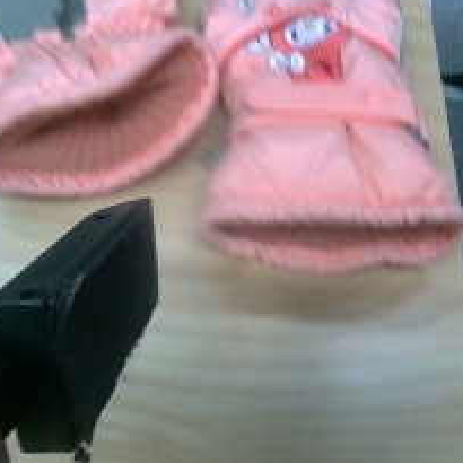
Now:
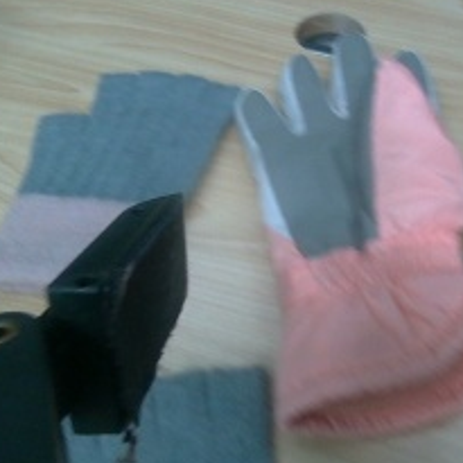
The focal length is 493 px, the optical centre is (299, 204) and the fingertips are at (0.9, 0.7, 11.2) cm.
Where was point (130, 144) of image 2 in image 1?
out of view
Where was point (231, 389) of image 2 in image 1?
out of view
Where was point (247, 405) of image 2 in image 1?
out of view
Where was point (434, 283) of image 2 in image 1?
[128, 42]
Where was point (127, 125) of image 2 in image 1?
out of view
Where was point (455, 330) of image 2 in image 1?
[134, 64]
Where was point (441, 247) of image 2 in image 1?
[145, 25]
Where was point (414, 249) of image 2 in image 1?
[116, 26]
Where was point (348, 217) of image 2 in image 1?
[58, 13]
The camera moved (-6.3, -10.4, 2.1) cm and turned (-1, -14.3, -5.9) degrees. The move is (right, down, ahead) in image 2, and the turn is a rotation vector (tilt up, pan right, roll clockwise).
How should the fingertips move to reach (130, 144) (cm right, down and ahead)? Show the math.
In image 1: out of view, so can't triangulate
Depth ≈ 27.3 cm
Right of the camera = (x - centre x) * depth / focal length = (130 - 299) * 27.3 / 493 = -9.4 cm
Down from the camera = (y - centre y) * depth / focal length = (144 - 204) * 27.3 / 493 = -3.3 cm
Offset = (right, down, depth) - fingertips = (-9.4, -3.3, 27.3) - (0.9, 0.7, 11.2) = (-10.3, -4.0, 16.1) cm
Would closing now pinch that exact spot? no
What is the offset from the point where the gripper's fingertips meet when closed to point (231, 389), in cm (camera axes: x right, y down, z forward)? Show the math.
In image 1: out of view, so can't triangulate
Depth ≈ 19.8 cm
Right of the camera = (x - centre x) * depth / focal length = (231 - 299) * 19.8 / 493 = -2.7 cm
Down from the camera = (y - centre y) * depth / focal length = (389 - 204) * 19.8 / 493 = 7.4 cm
Offset = (right, down, depth) - fingertips = (-2.7, 7.4, 19.8) - (0.9, 0.7, 11.2) = (-3.6, 6.7, 8.6) cm
Would closing now pinch that exact spot? no
